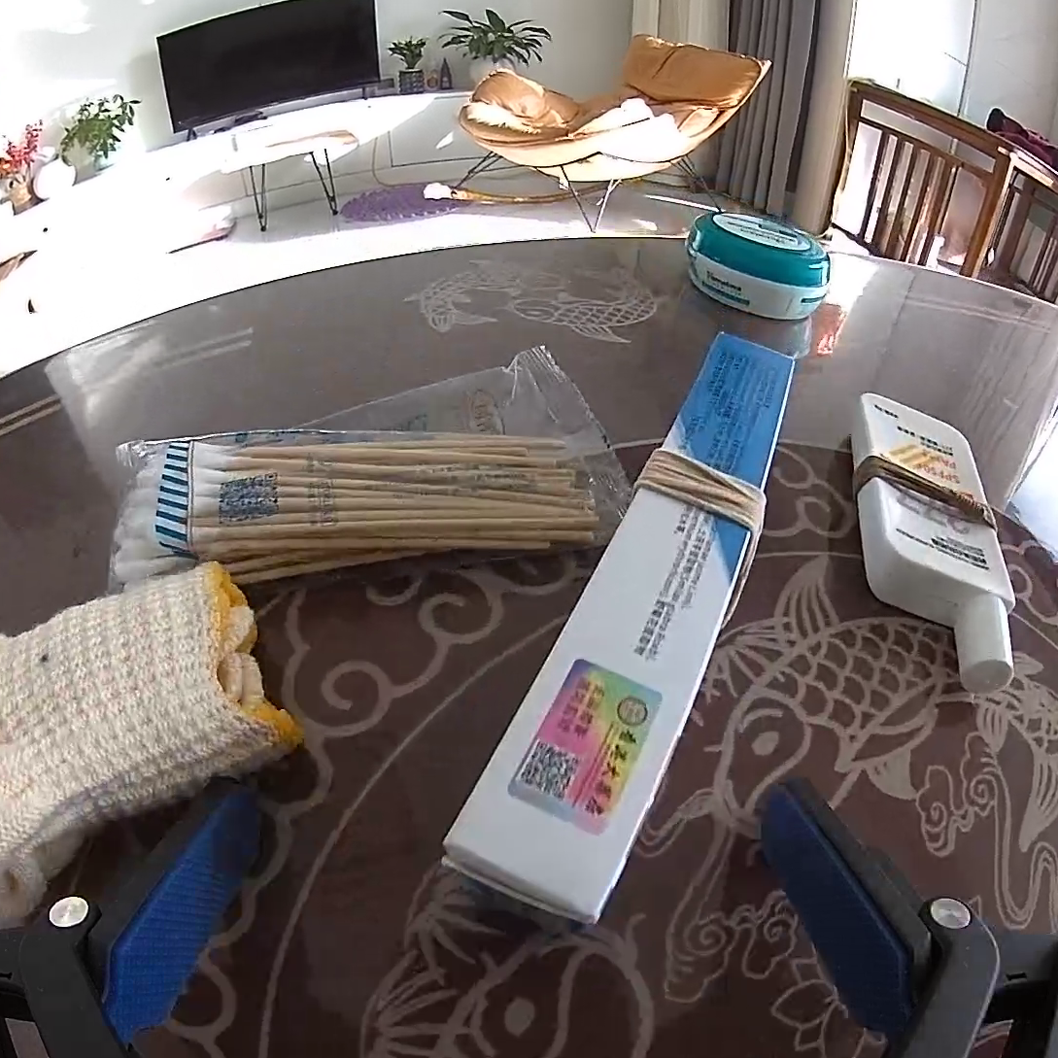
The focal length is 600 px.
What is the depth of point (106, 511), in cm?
17.5
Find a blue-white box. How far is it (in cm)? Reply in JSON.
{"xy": [625, 624], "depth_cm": 9.5}
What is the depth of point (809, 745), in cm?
12.6
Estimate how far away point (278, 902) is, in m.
0.107
